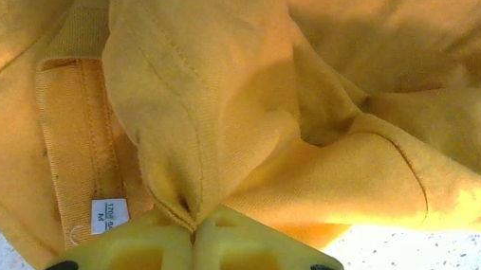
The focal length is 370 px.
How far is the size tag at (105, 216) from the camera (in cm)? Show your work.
Actual size: about 1.6 cm
Opposite edges: (91, 217), (128, 215)
Size in the image = sqrt((128 - 91)^2 + (217 - 215)^2) = 37 px
Distance from the camera = focal length * actual size / size in the image = 370 * 1.6 / 37 = 16.0 cm
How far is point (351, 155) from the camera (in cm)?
16.3
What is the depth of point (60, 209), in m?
0.166
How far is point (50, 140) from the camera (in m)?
0.165
